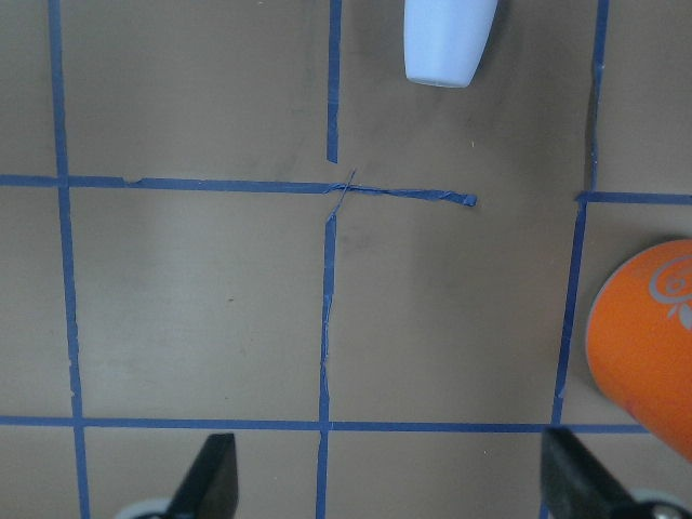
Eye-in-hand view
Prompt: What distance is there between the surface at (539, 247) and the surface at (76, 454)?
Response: approx. 19.6 inches

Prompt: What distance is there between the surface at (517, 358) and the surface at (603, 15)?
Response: approx. 12.8 inches

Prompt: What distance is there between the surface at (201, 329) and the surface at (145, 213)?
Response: approx. 4.7 inches

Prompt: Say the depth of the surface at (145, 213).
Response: approx. 18.2 inches

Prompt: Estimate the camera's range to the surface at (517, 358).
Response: approx. 19.5 inches

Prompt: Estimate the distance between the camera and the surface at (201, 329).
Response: approx. 18.9 inches

